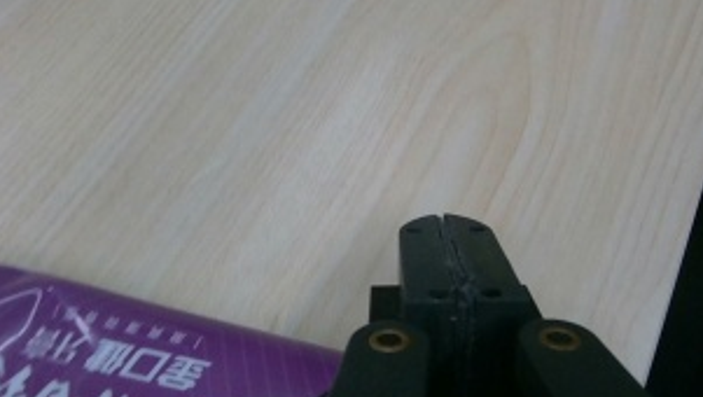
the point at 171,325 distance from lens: 4.3 inches.
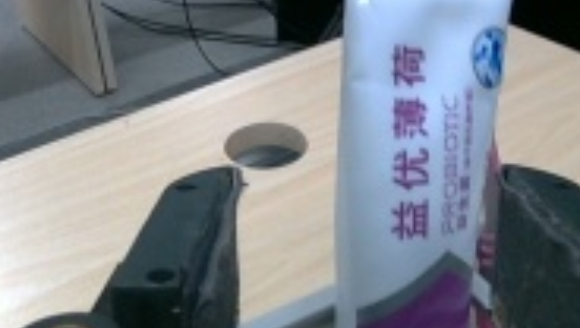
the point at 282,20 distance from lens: 68.4 inches.
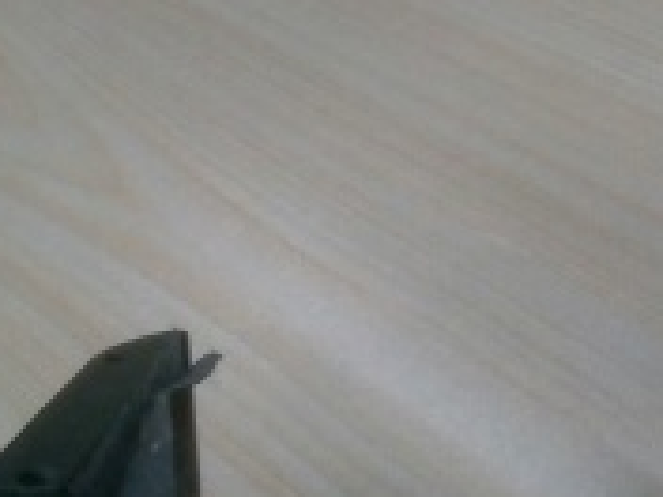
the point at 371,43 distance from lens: 7.2 inches.
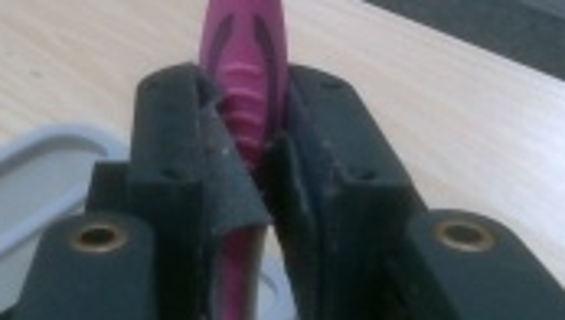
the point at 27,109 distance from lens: 16.6 inches.
